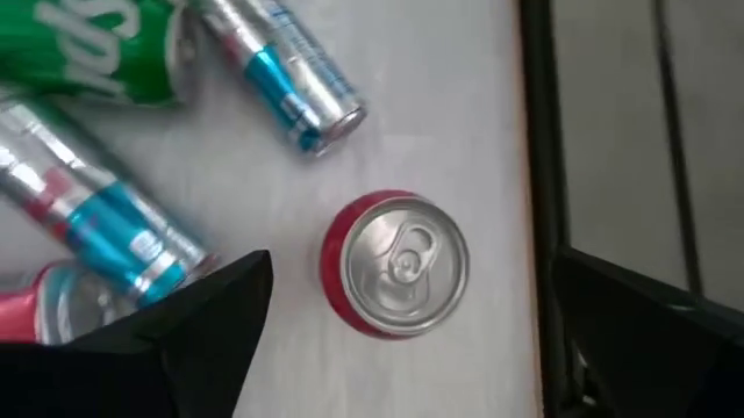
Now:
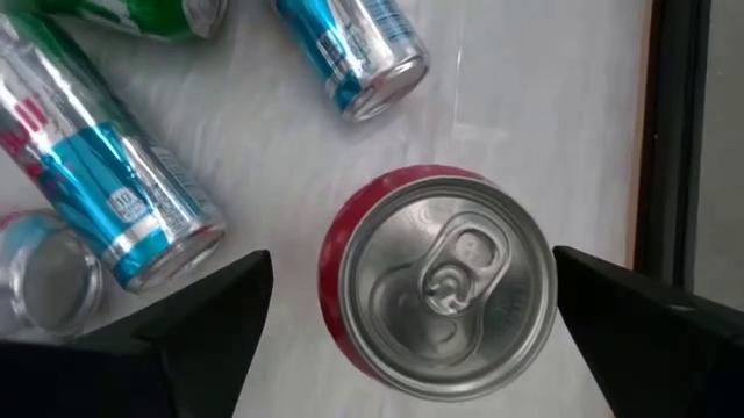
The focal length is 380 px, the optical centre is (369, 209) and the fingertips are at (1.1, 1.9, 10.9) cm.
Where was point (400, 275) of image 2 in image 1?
[376, 263]
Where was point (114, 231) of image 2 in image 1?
[136, 270]
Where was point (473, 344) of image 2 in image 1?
[427, 297]
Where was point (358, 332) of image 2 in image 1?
[357, 303]
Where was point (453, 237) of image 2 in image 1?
[406, 235]
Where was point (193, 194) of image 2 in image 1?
[195, 232]
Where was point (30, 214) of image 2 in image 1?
[58, 265]
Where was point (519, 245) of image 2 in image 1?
[444, 233]
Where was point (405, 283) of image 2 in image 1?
[379, 268]
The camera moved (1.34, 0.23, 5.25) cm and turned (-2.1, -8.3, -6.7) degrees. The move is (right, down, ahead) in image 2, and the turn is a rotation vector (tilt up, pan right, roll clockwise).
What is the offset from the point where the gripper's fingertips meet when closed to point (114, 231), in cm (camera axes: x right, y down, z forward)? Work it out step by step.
Same point in image 1: (136, 270)
Lens distortion: small
With the camera's turn undone = (136, 270) rotated by (2.1, 8.3, 6.7) degrees = (202, 230)
Disparity in x = 202 - 114 = 88 px
Pixels from centre = 202 - 369 = -167 px
Depth = (focal length * move right - pixels from centre * move ahead) / disparity = (380 * 1.34 - (-167) * 5.25) / 88 = (509.2 - (-876.75)) / 88 = 1385.95 / 88 = 15.7 cm
Right of the camera ~ -10.7 cm
Down from the camera ~ 0.9 cm
Offset = (right, down, depth) - fingertips = (-10.7, 0.9, 15.7) - (1.1, 1.9, 10.9) = (-11.8, -1.0, 4.8) cm
Between the fingers? no
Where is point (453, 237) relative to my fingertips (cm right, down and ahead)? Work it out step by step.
Same point in image 1: (406, 235)
Lens distortion: small
With the camera's turn undone = (406, 235) rotated by (2.1, 8.3, 6.7) degrees = (460, 229)
Disparity in y = 229 - 237 = -8 px, too small to triangulate
Estimated depth ~ 9.6 cm
Right of the camera = (x - centre x) * depth / focal length = (453 - 369) * 9.6 / 380 = 2.1 cm
Down from the camera = (y - centre y) * depth / focal length = (237 - 209) * 9.6 / 380 = 0.7 cm
Offset = (right, down, depth) - fingertips = (2.1, 0.7, 9.6) - (1.1, 1.9, 10.9) = (1.0, -1.2, -1.3) cm
Between the fingers? maybe
